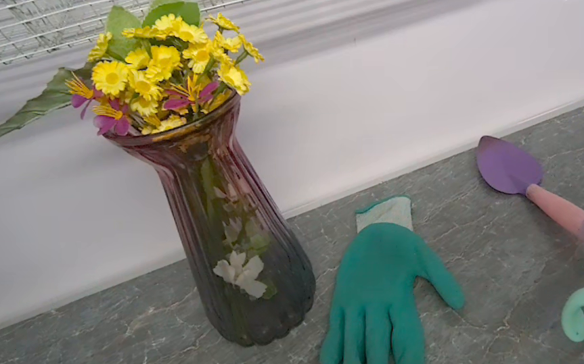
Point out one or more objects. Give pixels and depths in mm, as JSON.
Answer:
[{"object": "pink handle", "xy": [565, 213], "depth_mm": 409}]

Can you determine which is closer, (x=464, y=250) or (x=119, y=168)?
(x=464, y=250)

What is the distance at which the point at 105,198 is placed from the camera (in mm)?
564

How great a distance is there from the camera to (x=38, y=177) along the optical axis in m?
0.543

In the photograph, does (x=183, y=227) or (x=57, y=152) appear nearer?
(x=183, y=227)

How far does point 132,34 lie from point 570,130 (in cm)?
51.2

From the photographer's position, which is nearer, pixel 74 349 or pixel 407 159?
pixel 74 349

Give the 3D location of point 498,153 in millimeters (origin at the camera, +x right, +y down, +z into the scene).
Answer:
(257, -34, 527)

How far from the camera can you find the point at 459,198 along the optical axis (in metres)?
0.509

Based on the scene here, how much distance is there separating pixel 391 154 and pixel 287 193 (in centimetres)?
14.4

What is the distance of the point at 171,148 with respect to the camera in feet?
1.130

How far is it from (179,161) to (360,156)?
0.295m

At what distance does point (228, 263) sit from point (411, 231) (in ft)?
0.594

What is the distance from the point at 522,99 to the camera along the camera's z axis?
597mm

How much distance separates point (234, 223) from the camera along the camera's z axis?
1.278ft

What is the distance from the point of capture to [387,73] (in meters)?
0.553

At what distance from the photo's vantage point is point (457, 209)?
0.497 metres

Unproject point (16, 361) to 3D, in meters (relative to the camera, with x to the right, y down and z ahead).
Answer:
(-0.256, 0.165, 0.529)
